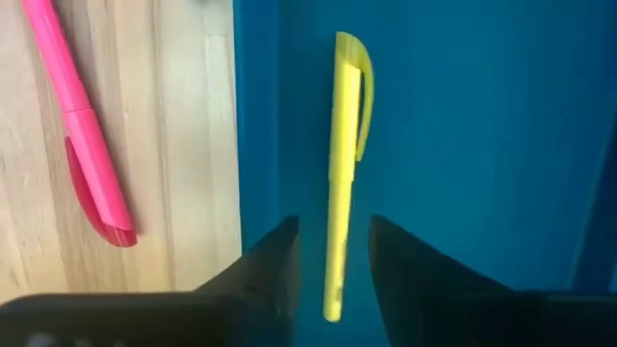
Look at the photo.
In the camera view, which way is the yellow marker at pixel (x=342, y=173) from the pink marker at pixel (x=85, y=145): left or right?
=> right
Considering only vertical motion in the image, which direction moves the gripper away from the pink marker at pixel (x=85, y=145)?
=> down
